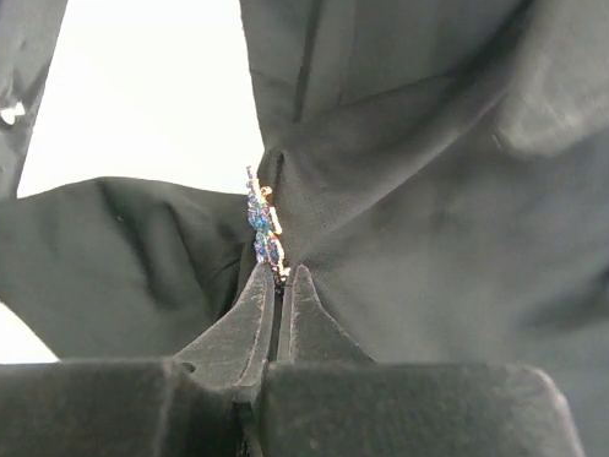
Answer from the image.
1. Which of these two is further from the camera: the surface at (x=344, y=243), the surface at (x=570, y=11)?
The surface at (x=344, y=243).
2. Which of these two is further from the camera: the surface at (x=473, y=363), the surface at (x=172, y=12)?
The surface at (x=473, y=363).
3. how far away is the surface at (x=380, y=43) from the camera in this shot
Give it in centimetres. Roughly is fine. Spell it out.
Twenty-seven centimetres.
